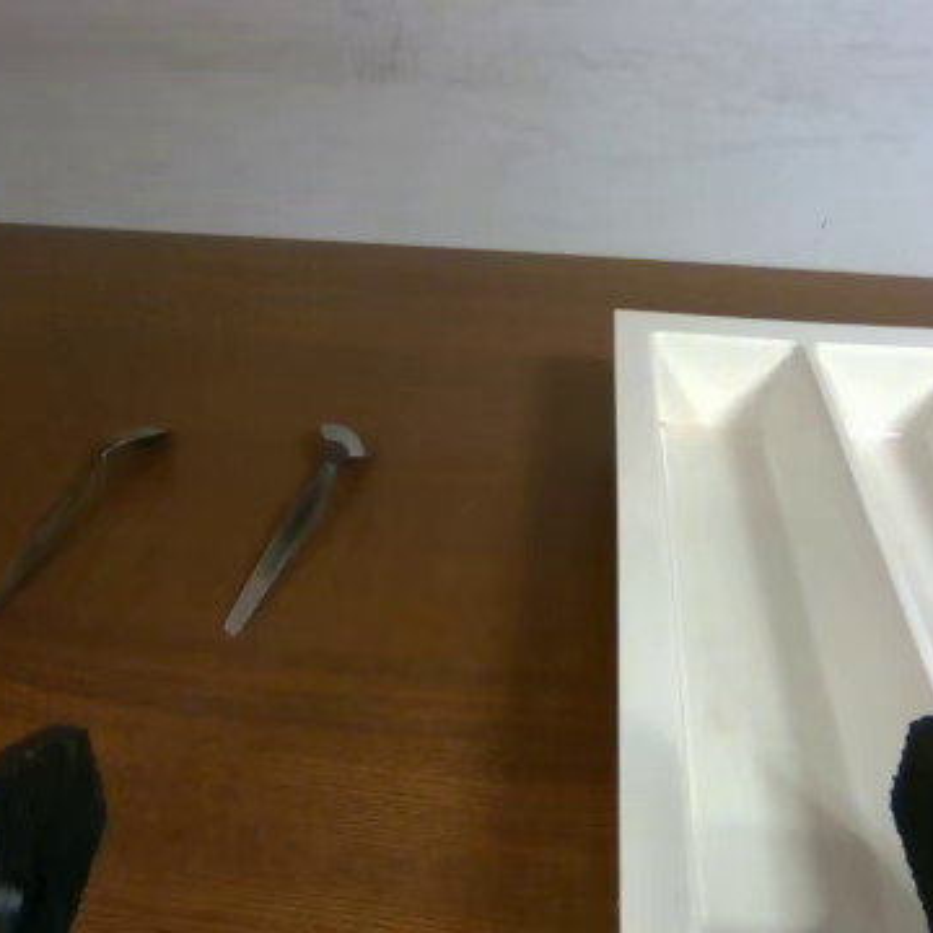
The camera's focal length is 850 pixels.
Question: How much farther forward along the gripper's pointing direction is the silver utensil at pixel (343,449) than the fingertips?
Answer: About 0.303 m.

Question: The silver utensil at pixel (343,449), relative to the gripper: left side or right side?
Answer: My answer: left.

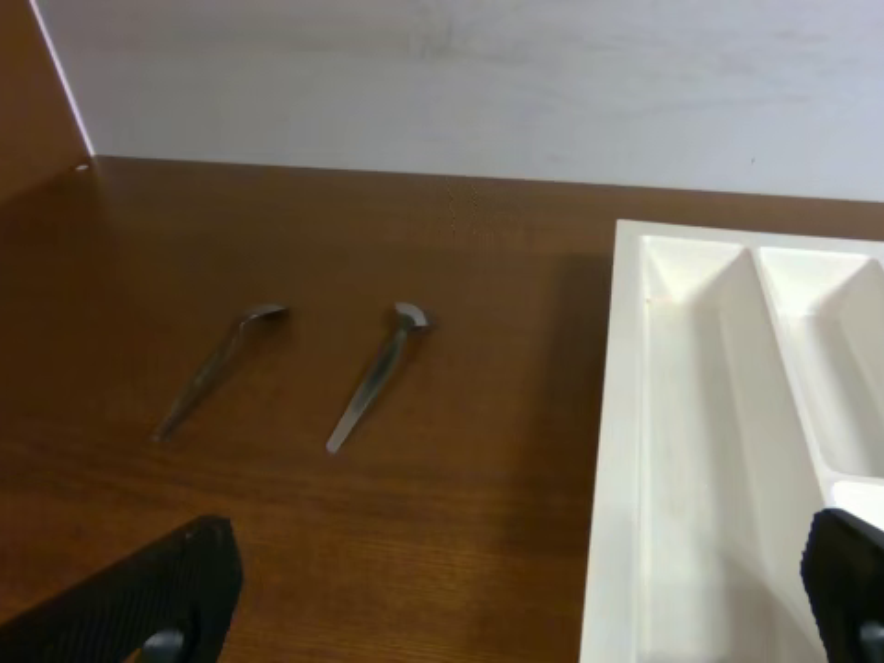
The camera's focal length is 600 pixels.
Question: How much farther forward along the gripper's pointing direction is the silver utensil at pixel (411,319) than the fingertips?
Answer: About 0.303 m.

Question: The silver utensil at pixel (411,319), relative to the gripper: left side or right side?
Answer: My answer: left.

